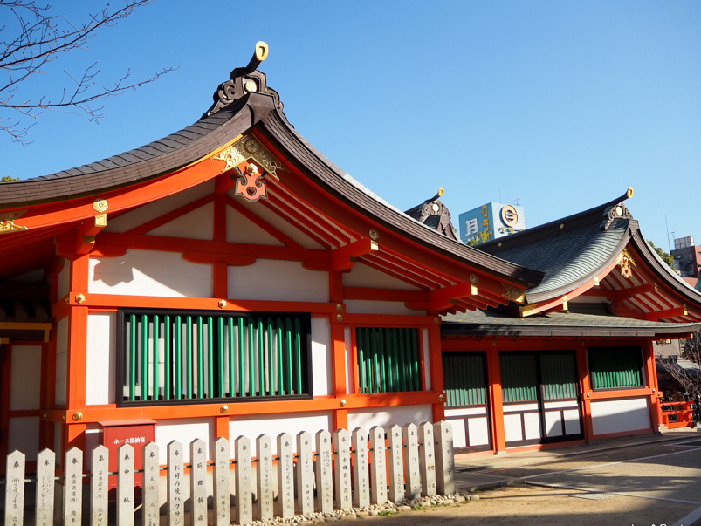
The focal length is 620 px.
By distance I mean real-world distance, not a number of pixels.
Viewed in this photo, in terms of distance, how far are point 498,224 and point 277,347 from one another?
50.9 meters

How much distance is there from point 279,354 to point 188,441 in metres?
1.77

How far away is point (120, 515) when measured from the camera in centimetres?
642

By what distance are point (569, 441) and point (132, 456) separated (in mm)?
11640

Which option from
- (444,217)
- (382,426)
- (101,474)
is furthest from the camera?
(444,217)

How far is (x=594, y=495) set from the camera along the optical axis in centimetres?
886

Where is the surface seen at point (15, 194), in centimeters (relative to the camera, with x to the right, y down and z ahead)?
(-347, -70, 635)

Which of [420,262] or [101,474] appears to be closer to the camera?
[101,474]

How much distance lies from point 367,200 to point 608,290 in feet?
36.6

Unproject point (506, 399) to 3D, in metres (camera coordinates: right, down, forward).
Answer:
(3.60, 3.16, 14.16)

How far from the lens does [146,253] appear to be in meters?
8.20

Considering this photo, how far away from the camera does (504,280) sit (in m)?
9.61

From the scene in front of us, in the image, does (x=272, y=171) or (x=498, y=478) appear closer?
(x=272, y=171)

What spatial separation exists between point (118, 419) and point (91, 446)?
1.41 feet

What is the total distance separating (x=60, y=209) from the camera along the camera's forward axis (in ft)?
22.3

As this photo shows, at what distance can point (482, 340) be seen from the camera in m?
13.8

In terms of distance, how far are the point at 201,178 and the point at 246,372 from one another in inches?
109

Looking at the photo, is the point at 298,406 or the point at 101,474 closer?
the point at 101,474

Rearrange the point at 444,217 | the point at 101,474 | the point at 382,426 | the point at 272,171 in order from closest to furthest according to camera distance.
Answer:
the point at 101,474, the point at 272,171, the point at 382,426, the point at 444,217

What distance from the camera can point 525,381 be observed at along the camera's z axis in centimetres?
1460

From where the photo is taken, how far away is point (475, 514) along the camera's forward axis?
7956mm

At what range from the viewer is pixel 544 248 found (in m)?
17.9

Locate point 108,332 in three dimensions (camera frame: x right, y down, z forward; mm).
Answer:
(-3069, 886, 7761)
